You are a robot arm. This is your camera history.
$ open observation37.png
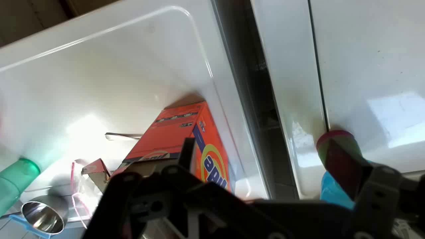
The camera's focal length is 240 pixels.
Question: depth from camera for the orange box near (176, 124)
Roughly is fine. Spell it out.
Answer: Four hundred twenty-three millimetres.

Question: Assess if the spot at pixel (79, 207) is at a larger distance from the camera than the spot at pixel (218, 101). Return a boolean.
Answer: True

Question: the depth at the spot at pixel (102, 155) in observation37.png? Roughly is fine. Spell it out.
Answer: Six hundred eleven millimetres.

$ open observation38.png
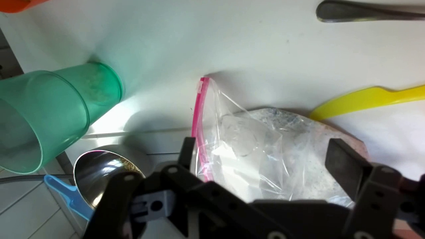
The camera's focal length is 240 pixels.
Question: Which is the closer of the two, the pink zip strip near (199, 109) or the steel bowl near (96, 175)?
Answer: The pink zip strip.

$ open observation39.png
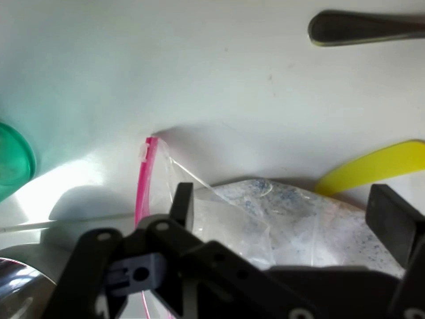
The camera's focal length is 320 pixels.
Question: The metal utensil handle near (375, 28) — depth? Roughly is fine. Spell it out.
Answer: One hundred ninety-one millimetres.

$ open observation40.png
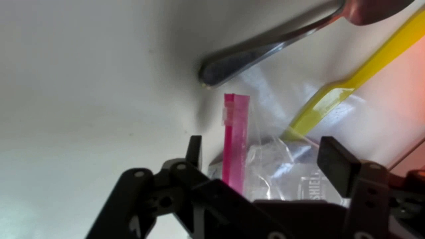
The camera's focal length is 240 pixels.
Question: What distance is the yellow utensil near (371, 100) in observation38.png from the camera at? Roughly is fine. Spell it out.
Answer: Two hundred fifty-nine millimetres.

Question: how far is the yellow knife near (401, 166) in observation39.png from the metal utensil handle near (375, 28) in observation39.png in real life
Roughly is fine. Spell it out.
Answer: Ninety-four millimetres.

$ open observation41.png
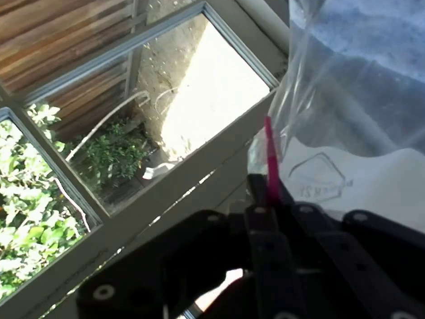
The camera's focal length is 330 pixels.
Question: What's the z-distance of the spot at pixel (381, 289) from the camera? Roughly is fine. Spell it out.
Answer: Seventy-nine millimetres.

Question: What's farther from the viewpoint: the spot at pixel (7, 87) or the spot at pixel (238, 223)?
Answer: The spot at pixel (7, 87).

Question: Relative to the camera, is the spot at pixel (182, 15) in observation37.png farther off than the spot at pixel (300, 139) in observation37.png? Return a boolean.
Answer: False

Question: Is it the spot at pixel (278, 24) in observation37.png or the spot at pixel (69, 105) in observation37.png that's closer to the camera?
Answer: The spot at pixel (278, 24) in observation37.png.

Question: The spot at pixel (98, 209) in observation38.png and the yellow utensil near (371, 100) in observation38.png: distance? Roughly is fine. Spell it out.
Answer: Two hundred seventy-four millimetres.

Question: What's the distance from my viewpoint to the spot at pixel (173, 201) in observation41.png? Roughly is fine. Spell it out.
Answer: Five hundred twenty-five millimetres.

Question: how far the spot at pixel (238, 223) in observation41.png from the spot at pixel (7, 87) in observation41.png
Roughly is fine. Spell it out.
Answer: Five hundred forty-seven millimetres.

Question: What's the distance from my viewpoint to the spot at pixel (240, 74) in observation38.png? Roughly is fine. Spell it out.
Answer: Two hundred eighty-two millimetres.

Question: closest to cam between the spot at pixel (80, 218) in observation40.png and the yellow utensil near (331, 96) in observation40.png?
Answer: The spot at pixel (80, 218) in observation40.png.

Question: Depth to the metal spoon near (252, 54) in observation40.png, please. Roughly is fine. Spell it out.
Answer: One hundred fifty-three millimetres.

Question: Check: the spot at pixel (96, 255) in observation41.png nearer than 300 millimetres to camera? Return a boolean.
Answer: False

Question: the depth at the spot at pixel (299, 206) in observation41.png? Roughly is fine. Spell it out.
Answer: One hundred thirty-two millimetres.

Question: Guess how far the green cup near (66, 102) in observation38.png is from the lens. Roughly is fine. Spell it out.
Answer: Two hundred thirty-seven millimetres.

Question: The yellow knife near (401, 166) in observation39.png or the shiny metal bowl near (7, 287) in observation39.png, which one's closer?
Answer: The yellow knife.

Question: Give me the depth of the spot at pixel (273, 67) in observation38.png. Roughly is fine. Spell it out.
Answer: Two hundred sixty-nine millimetres.

